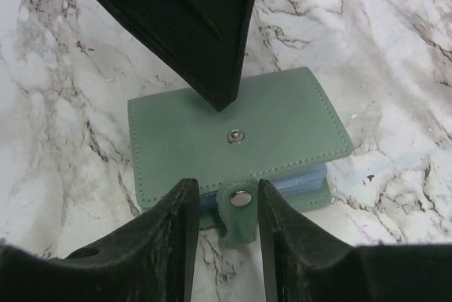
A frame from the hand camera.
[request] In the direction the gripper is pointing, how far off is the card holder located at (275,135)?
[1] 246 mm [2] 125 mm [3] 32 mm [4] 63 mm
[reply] 3
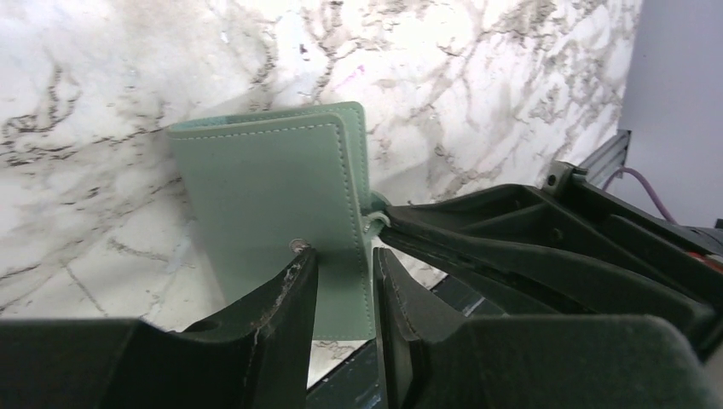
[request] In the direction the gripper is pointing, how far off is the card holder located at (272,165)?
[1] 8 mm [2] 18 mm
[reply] 2
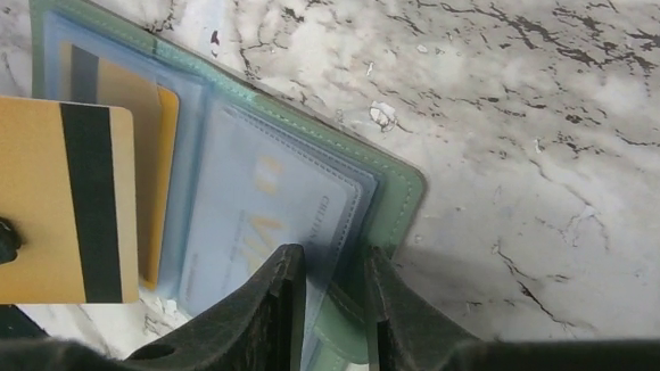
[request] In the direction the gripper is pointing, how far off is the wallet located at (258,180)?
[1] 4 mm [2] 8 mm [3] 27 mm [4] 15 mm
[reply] 3
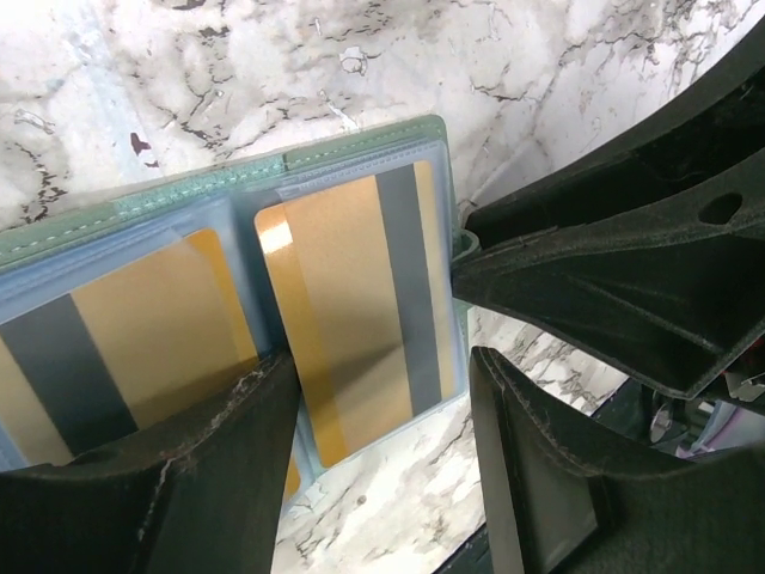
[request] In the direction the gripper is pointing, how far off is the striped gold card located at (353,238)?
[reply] 21 mm
